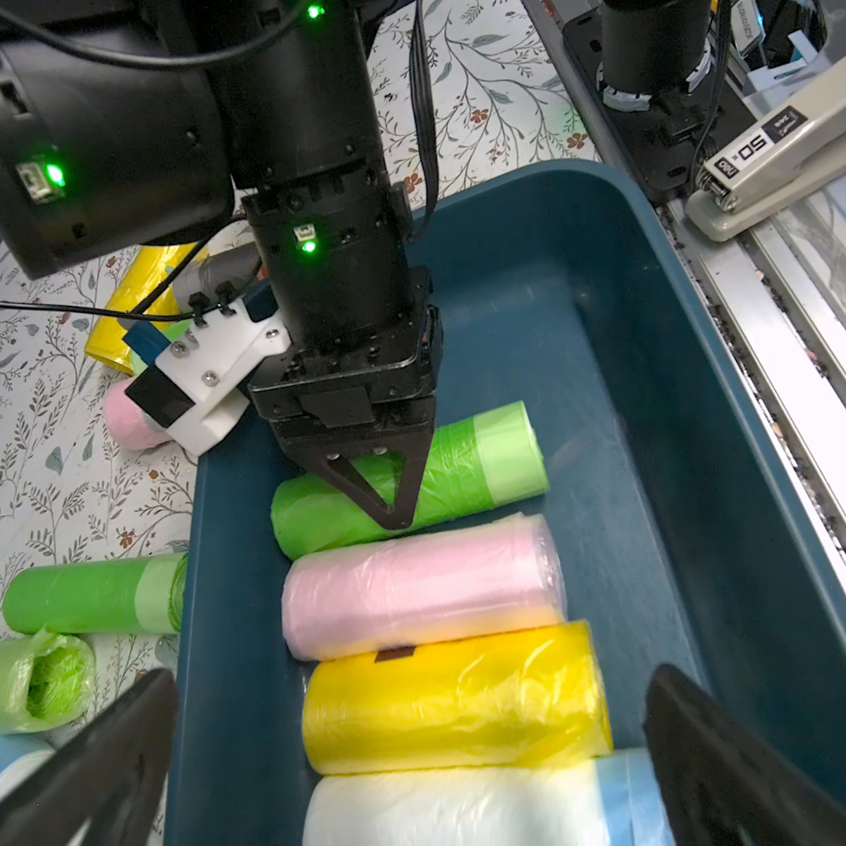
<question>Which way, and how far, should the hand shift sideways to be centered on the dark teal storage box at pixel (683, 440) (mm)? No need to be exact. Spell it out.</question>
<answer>right: one hundred twenty-four millimetres</answer>
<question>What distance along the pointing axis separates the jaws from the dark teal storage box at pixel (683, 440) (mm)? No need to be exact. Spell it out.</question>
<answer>one hundred twenty-four millimetres</answer>
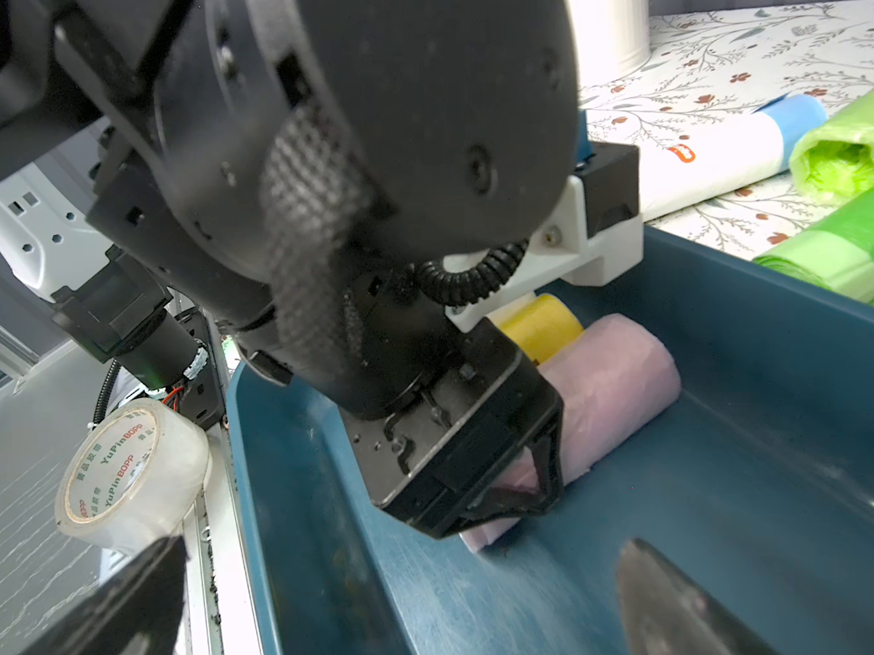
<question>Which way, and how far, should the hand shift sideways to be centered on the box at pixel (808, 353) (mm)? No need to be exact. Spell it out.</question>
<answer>right: one hundred sixty-four millimetres</answer>
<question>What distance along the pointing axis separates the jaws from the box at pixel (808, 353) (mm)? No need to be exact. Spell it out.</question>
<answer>ninety-one millimetres</answer>
